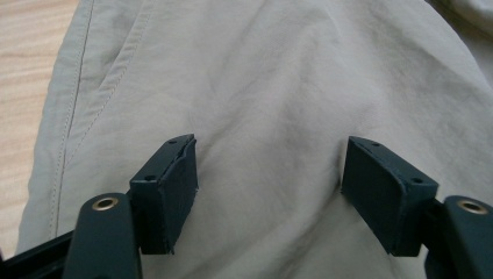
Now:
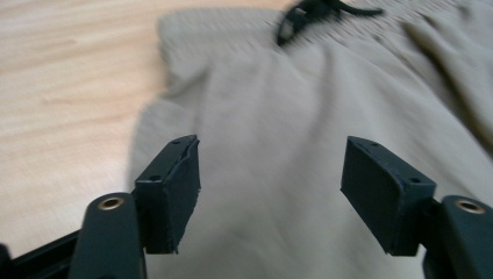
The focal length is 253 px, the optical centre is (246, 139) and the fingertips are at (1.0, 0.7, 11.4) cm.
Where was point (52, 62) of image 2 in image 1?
[10, 14]
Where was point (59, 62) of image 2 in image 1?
[18, 14]
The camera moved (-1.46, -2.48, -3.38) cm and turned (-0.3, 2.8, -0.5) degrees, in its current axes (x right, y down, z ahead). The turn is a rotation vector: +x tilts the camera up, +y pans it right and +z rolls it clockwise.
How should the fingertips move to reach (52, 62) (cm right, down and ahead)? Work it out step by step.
Same point in image 1: (10, 14)
Lens distortion: small
Without the rotation = (10, 14) rotated by (0.3, -2.8, 0.5) degrees = (-14, 4)
Disparity in x = -14 - 52 = -66 px
Pixels from centre = -14 - 246 = -260 px
Depth = (focal length · move right - pixels from centre · move ahead) / disparity = (253 · (-1.46) - (-260) · (-3.38)) / (-66) = (-369.38 - 878.8) / (-66) = -1248.18 / (-66) = 18.9 cm
Right of the camera ≈ -14.6 cm
Down from the camera ≈ -5.9 cm
From the fingertips = (right, down, depth) - fingertips = (-14.6, -5.9, 18.9) - (1.0, 0.7, 11.4) = (-15.6, -6.6, 7.5) cm
Between the fingers? no
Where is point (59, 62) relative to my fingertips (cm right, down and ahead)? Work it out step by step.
Same point in image 1: (18, 14)
Lens distortion: small
Without the rotation = (18, 14) rotated by (0.3, -2.8, 0.5) degrees = (-5, 4)
Disparity in x = -5 - 59 = -64 px
Pixels from centre = -5 - 246 = -251 px
Depth = (focal length · move right - pixels from centre · move ahead) / disparity = (253 · (-1.46) - (-251) · (-3.38)) / (-64) = (-369.38 - 848.38) / (-64) = -1217.76 / (-64) = 19.0 cm
Right of the camera ≈ -14.2 cm
Down from the camera ≈ -5.9 cm
From the fingertips = (right, down, depth) - fingertips = (-14.2, -5.9, 19.0) - (1.0, 0.7, 11.4) = (-15.2, -6.6, 7.6) cm
Between the fingers? no
